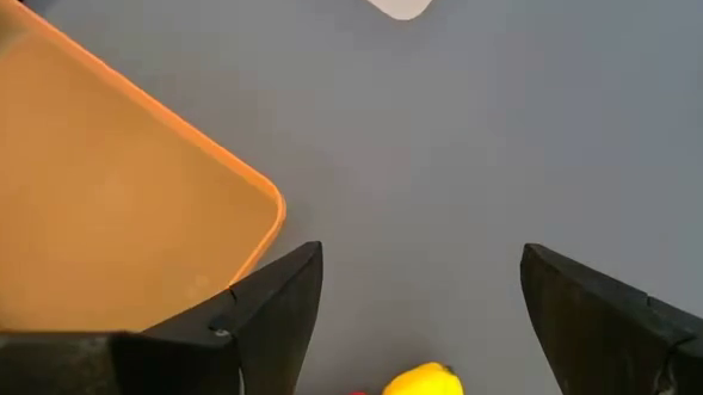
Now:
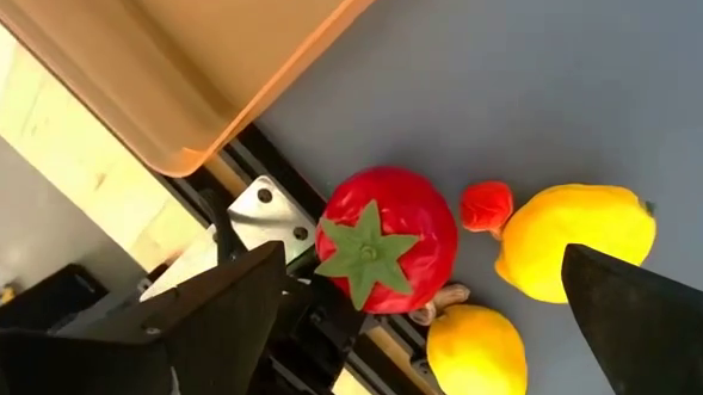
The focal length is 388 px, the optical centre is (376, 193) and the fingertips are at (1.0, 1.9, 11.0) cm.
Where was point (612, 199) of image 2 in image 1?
[425, 373]
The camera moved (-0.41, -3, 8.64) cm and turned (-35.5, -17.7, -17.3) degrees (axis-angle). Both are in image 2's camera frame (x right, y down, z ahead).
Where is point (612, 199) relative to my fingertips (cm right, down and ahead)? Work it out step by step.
Match in image 1: (425, 373)
Lens distortion: small
Without the rotation = (425, 373) rotated by (35.5, 17.7, 17.3) degrees = (527, 150)
Shift in x = 527 − 612 = -85 px
Pixels from centre = 527 − 376 = 151 px
Depth = (focal length × move right − pixels from centre × move ahead) ÷ shift = (388 × (-0.41) − 151 × 8.64) ÷ (-85) = (-159.08 − 1304.64) ÷ (-85) = -1463.72 ÷ (-85) = 17.2 cm
Right of the camera = (x − centre x) × depth ÷ focal length = (612 − 376) × 17.2 ÷ 388 = 10.5 cm
Down from the camera = (y − centre y) × depth ÷ focal length = (199 − 193) × 17.2 ÷ 388 = 0.3 cm
Offset = (right, down, depth) − fingertips = (10.5, 0.3, 17.2) − (1.0, 1.9, 11.0) = (9.5, -1.6, 6.2) cm
Between the fingers? no
